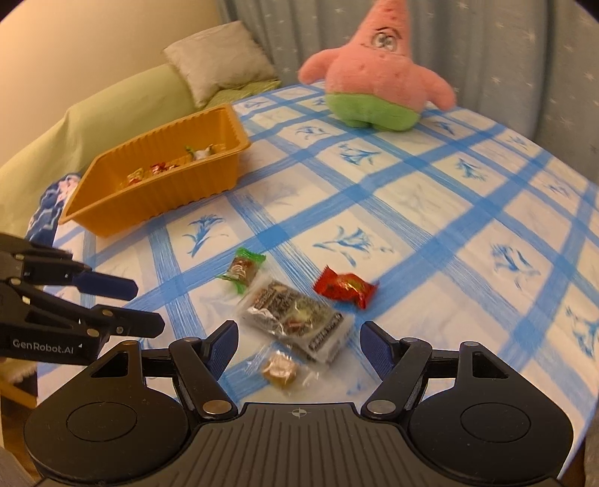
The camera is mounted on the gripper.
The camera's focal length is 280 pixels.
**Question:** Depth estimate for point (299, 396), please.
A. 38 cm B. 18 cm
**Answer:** B

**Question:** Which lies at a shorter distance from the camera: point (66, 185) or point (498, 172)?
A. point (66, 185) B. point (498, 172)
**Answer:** B

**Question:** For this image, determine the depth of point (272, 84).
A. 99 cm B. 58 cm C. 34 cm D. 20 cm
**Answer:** A

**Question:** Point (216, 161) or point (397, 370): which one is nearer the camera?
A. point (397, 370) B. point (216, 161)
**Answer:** A

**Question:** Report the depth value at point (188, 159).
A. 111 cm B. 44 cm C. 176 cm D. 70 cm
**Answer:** B

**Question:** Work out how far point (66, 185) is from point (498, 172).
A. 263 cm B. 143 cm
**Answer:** B

